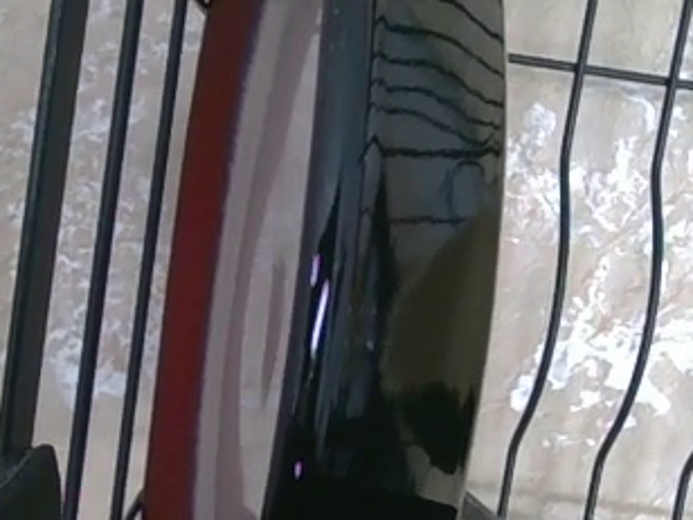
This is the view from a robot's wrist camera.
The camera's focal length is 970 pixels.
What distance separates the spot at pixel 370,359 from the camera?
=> From the viewpoint of this photo, the spot at pixel 370,359 is 91 mm away.
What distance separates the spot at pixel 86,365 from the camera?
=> From the viewpoint of this photo, the spot at pixel 86,365 is 285 mm away.
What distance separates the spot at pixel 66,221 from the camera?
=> From the viewpoint of this photo, the spot at pixel 66,221 is 286 mm away.
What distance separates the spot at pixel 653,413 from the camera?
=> From the viewpoint of this photo, the spot at pixel 653,413 is 306 mm away.
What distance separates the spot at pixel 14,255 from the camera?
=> From the viewpoint of this photo, the spot at pixel 14,255 is 287 mm away.
